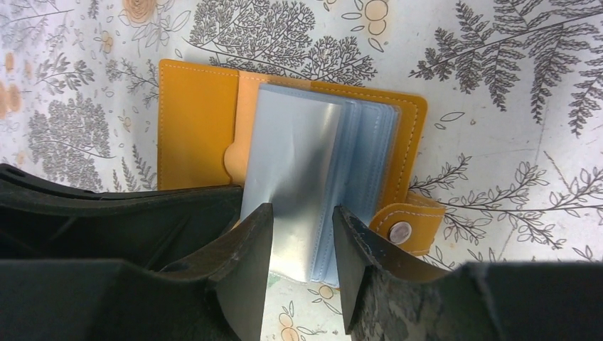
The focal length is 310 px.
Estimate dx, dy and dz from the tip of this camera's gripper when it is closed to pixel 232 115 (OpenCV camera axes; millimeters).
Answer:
(-40, -51, 25)

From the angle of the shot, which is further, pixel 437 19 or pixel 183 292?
pixel 437 19

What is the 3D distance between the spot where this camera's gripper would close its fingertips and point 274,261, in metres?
0.03

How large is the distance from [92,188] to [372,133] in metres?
0.27

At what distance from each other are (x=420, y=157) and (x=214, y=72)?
0.393 feet

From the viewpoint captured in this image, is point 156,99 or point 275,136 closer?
point 275,136

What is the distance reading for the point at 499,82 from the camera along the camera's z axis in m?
0.12

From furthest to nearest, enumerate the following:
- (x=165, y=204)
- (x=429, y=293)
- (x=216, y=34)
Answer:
(x=216, y=34) → (x=165, y=204) → (x=429, y=293)

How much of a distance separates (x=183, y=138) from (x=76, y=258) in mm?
85

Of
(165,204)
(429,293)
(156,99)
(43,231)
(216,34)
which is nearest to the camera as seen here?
(429,293)

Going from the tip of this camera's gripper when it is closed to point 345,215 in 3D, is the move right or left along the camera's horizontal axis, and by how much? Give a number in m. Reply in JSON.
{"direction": "right", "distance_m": 0.018}

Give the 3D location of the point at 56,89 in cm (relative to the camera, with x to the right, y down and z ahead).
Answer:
(-23.7, -8.1, 29.1)

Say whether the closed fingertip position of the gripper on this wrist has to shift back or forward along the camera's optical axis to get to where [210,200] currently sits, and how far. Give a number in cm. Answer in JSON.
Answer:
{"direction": "forward", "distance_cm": 1.9}

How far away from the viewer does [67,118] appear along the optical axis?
287mm

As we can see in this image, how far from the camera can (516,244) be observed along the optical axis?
12.5cm

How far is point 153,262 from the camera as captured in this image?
15.3 centimetres

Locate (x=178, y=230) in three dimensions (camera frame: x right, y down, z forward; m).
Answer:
(-0.066, 0.030, 0.161)

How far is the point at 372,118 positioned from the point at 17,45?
1.295 feet

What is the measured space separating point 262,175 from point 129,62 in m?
0.16

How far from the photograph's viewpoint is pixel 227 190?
0.17 meters

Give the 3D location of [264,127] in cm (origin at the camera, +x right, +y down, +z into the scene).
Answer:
(-1.9, -2.2, 14.7)

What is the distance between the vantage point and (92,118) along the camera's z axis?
0.27 m

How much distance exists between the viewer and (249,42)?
0.18 meters

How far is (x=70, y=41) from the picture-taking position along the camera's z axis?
0.27m

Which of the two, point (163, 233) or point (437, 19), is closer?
point (437, 19)

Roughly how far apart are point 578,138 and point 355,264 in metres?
0.10

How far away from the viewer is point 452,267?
5.41 inches
